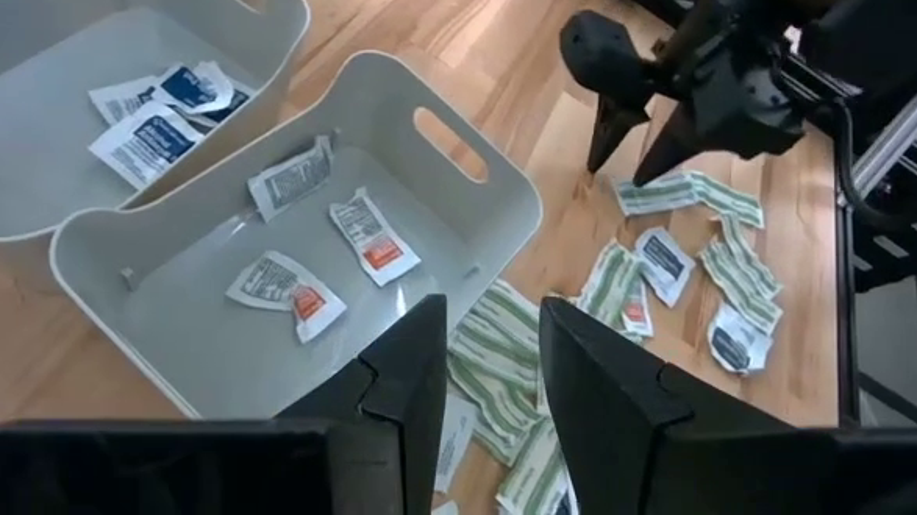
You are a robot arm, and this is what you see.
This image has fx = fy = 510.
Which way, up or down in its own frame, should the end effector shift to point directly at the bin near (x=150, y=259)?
Down.
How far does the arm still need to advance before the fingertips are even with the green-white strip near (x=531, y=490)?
Roughly 4.7 inches.
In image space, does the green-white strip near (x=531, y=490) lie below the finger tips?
Yes.
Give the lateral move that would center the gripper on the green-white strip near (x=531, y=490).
1.5 inches to the right.
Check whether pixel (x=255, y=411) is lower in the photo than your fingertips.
Yes.
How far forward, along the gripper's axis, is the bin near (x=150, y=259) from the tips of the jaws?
Roughly 5.4 inches.
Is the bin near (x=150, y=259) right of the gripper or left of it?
Left.
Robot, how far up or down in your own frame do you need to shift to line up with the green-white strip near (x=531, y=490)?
6.8 inches down.
